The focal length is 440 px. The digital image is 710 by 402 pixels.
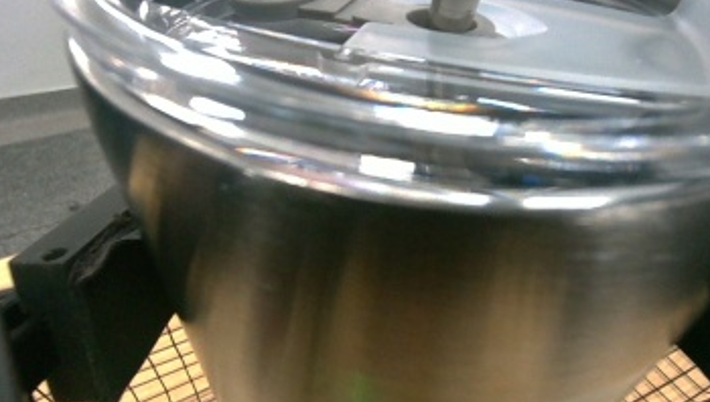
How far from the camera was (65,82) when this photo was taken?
1449 mm

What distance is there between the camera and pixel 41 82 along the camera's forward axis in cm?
141.4

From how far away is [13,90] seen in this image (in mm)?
1392

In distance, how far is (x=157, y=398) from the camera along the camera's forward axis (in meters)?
0.253

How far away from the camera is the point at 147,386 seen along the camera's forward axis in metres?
0.257

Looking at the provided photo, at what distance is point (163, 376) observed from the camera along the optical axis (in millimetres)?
262

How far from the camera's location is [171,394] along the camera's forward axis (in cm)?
25.5

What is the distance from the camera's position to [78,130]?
140.4 cm

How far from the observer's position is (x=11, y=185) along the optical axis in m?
1.212

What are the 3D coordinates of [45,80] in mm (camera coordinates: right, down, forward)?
(-978, -383, 1418)
